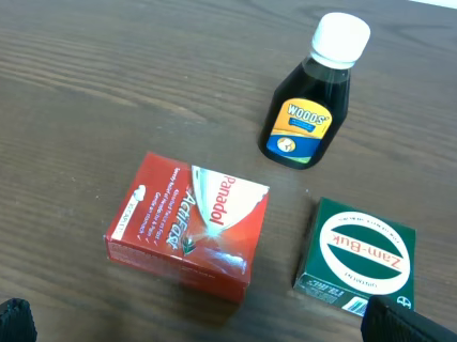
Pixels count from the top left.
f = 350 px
(1) For this frame, decide whether the end effector is aligned with the red box near (183, 231) to within 1.9 cm. Format: JSON
Solution: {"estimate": false}
(2) For a student exercise: find the displacement, in the gripper frame, from the fingertips to the bottle near (309, 105). Give it in cm. Format: JSON Positive means right and down and forward.
Solution: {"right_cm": 8.1, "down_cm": -2.2, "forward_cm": 16.6}
(3) Required end-effector translation to the smooth white cap near (343, 31)? Give it in cm. Format: JSON Positive means right and down and forward.
Solution: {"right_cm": 9.0, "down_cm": -6.8, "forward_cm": 15.4}
(4) Question for the scene: gripper goes 6 cm ahead in its facing direction — is the green Zam-Buk box near (356, 266) still beyond it? Format: JSON
Solution: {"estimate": true}
